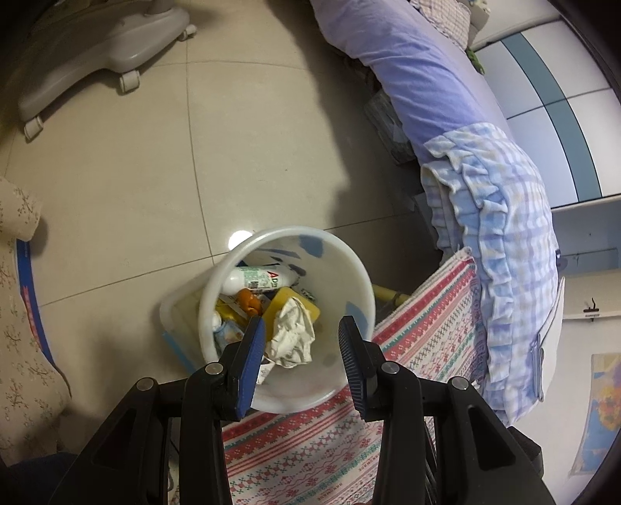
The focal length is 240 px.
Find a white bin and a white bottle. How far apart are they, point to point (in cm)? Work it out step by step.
White bin: at (335, 276), depth ≈ 29.5 cm
White bottle: at (259, 279), depth ≈ 31.6 cm
Difference in the image plane ≈ 9.6 cm
Depth difference = 31.6 - 29.5 = 2.1 cm
Total distance = √(difference in the image plane² + depth difference²) = √(9.6² + 2.1²) = 9.8 cm
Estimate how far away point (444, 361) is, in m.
0.330
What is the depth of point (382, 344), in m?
0.275
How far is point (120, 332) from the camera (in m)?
0.372
